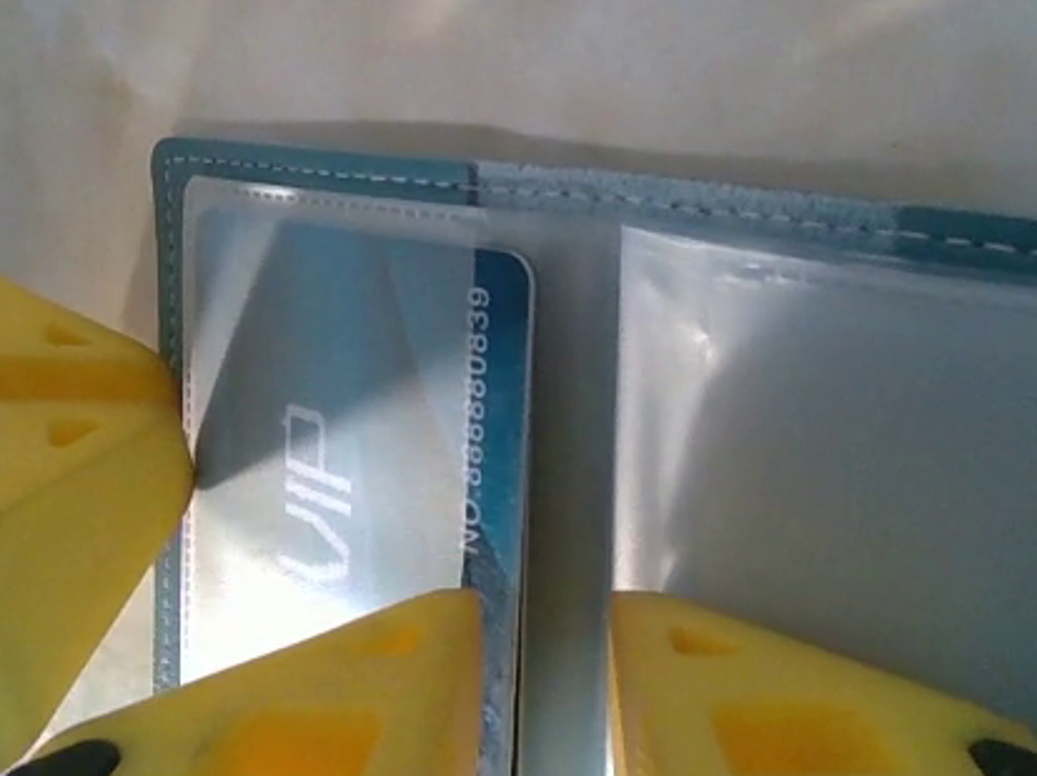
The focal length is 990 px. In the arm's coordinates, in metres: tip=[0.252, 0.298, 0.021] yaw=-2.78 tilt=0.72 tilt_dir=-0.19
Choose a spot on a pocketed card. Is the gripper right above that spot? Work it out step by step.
Pocketed card: at (359, 409)
Spot straight below the gripper: (585, 616)
Gap right in the image ≈ -0.027 m
Gap up in the image ≈ 0.018 m
Image right, in the arm's axes = (cos(yaw), sin(yaw)) = (cos(-2.78), sin(-2.78)) = (-0.935, -0.354)
Image up, in the arm's axes = (-sin(yaw), cos(yaw)) = (0.354, -0.935)
Move = gap right × image right + gap up × image up = -0.027 × (-0.935, -0.354) + 0.018 × (0.354, -0.935) = (0.032, -0.007) m
Target = tip + move = (0.252, 0.298) + (0.032, -0.007) = (0.284, 0.291) m
Length of the move = √(0.032² + (-0.007)²) = 0.033 m
Lined up (within 0.02 m)? 0.033 ≥ 0.02, so no
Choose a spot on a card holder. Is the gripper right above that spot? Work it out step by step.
Card holder: at (1000, 459)
Spot straight below the gripper: (585, 616)
Gap right in the image ≈ 0.037 m
Gap up in the image ≈ 0.021 m
Image right, in the arm's axes = (cos(yaw), sin(yaw)) = (cos(-2.78), sin(-2.78)) = (-0.935, -0.354)
Image up, in the arm's axes = (-sin(yaw), cos(yaw)) = (0.354, -0.935)
Move = gap right × image right + gap up × image up = 0.037 × (-0.935, -0.354) + 0.021 × (0.354, -0.935) = (-0.027, -0.033) m
Target = tip + move = (0.252, 0.298) + (-0.027, -0.033) = (0.225, 0.265) m
Length of the move = √((-0.027)² + (-0.033)²) = 0.043 m
Lined up (within 0.02 m)? 0.043 ≥ 0.02, so no
